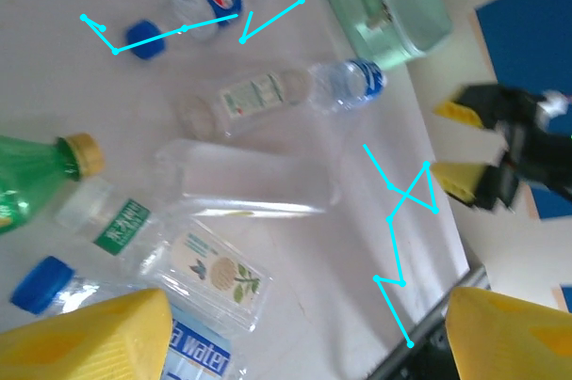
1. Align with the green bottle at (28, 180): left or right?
left
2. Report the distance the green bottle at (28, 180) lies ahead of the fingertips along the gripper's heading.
121 mm
